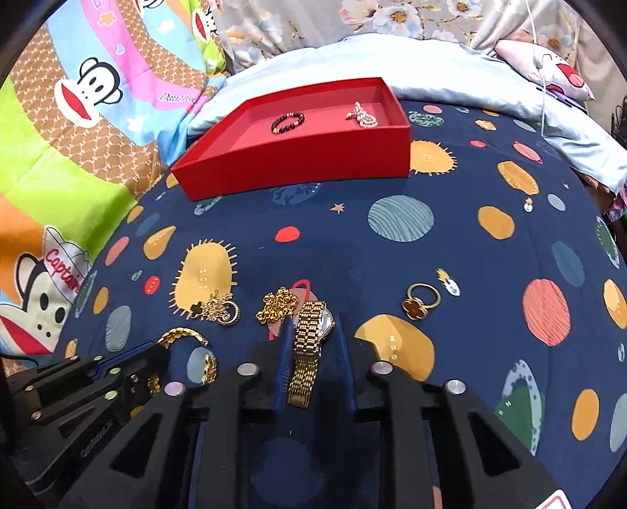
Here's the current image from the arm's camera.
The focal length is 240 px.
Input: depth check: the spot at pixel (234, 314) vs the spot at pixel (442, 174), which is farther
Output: the spot at pixel (442, 174)
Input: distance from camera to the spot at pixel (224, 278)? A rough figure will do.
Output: 17 cm
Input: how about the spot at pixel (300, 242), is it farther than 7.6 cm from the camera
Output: yes
